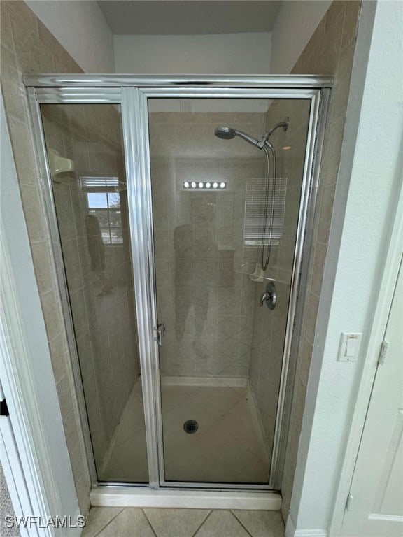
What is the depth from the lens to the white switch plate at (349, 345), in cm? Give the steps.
Edge pixels: (349, 333), (349, 361)
True size across the line of sight: about 10.9 cm
Size in pixels = 361 - 333 = 28 px
Focal length: about 220 px
Distance from the camera = focal length * true size / size in pixels = 220 * 10.9 / 28 = 85.6 cm
